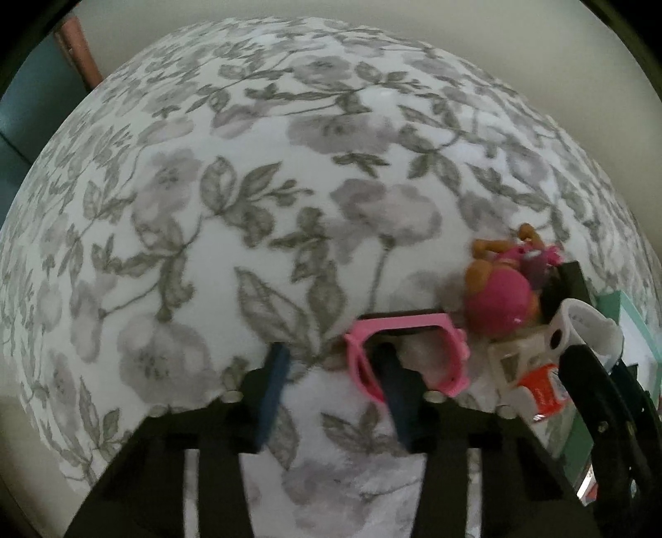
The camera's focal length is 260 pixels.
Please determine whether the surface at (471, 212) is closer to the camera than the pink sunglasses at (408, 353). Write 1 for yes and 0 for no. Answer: 0
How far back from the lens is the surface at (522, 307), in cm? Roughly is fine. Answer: 10
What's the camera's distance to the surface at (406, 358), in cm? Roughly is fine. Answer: 12
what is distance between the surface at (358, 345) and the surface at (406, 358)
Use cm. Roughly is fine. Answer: 3
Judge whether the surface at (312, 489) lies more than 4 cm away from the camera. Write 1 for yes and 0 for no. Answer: 1
